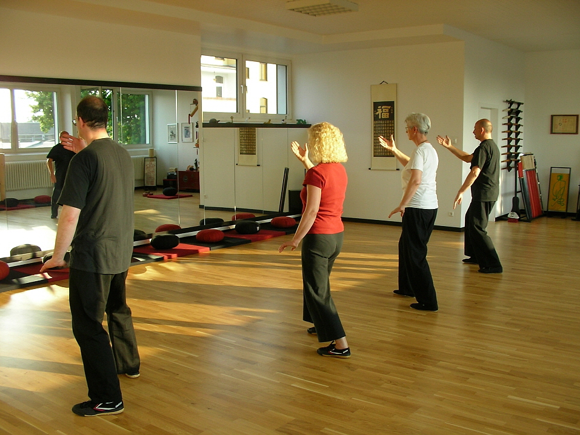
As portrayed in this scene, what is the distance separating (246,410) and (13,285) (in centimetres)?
333

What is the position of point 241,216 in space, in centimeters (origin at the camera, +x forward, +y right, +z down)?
(866, -71, -1)

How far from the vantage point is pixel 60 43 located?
6214 mm

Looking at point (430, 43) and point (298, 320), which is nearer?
point (298, 320)

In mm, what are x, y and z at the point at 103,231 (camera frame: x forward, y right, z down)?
(2783, -878, 67)

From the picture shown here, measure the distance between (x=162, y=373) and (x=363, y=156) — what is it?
22.2 feet

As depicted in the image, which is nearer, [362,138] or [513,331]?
[513,331]

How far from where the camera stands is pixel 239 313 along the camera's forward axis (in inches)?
183

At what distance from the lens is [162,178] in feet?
23.6

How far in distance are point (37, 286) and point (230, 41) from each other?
4781 mm

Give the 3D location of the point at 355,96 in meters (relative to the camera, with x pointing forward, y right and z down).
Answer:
(9.59, 1.06, -1.97)

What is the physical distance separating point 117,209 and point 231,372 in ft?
4.06

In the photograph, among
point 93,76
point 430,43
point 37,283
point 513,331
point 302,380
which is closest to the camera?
point 302,380

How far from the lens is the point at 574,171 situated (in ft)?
34.9

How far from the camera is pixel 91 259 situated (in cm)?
277

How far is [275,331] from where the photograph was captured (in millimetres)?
4191

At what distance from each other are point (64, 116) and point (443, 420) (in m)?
4.91

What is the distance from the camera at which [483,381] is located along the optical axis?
3297mm

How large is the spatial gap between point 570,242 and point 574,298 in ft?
10.3

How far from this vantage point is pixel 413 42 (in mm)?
8681

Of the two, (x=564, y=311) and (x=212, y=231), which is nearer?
(x=564, y=311)

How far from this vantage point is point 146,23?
6.78 metres

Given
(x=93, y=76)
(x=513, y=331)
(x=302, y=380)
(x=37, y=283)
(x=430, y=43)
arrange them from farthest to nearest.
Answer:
1. (x=430, y=43)
2. (x=93, y=76)
3. (x=37, y=283)
4. (x=513, y=331)
5. (x=302, y=380)
